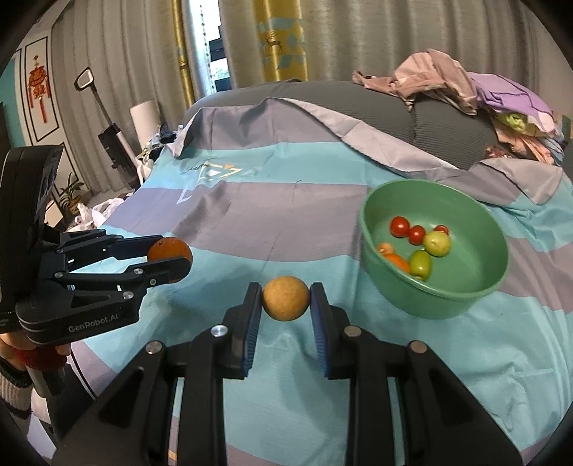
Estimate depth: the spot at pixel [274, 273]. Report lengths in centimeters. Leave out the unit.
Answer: 28.2
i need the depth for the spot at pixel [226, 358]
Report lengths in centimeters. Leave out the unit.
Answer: 6.6
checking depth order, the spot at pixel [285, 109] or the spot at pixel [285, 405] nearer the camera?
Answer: spot at pixel [285, 405]
